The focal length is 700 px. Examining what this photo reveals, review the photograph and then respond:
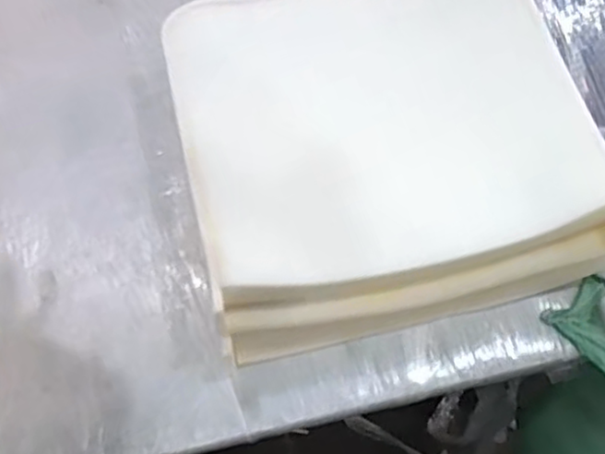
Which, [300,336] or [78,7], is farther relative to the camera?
[78,7]

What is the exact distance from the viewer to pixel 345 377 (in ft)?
2.53

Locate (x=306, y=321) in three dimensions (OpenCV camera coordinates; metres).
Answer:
(0.004, 0.100, 0.736)

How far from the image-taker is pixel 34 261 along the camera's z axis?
846mm

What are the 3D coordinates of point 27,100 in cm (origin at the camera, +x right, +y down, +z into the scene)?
(-36.8, -16.8, 98.0)

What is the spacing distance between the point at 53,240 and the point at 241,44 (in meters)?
0.33

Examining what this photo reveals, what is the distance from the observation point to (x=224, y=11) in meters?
0.87

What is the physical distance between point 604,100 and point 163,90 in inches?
23.27

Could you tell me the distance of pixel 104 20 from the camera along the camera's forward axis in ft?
3.39

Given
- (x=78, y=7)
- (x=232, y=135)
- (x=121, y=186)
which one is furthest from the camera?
(x=78, y=7)

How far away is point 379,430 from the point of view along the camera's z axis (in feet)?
4.35

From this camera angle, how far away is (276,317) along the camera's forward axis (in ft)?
2.39

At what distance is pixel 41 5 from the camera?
3.493 ft

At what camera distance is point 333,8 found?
2.903 feet

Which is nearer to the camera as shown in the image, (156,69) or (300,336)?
(300,336)

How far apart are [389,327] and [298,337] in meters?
0.11

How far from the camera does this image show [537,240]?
2.418ft

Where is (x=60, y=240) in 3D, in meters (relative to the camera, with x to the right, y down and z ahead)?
(-0.291, 0.017, 0.865)

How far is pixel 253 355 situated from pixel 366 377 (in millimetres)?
129

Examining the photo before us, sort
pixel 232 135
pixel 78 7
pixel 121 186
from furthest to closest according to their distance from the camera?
1. pixel 78 7
2. pixel 121 186
3. pixel 232 135

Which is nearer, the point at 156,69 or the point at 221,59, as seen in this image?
the point at 221,59

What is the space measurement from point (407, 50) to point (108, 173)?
0.40m

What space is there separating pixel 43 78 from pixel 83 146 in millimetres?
135
